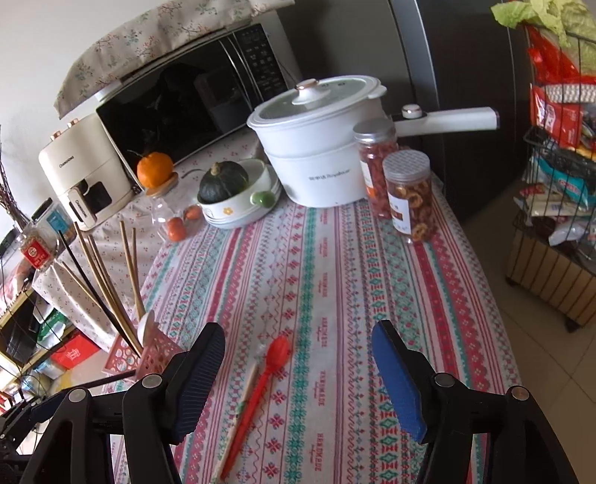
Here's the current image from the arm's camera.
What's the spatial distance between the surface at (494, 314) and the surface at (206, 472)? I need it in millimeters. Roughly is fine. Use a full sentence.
As the crow flies, the surface at (494, 314) to the surface at (206, 472) is 376 mm.
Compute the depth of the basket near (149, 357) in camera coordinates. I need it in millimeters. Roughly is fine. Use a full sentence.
Seen from the camera, the basket near (149, 357) lies at a depth of 255 mm.
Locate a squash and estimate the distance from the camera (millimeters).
(231, 190), 496 mm
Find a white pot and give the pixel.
(320, 145)
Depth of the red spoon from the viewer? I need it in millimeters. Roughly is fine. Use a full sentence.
In this image, the depth of the red spoon is roughly 283 mm.
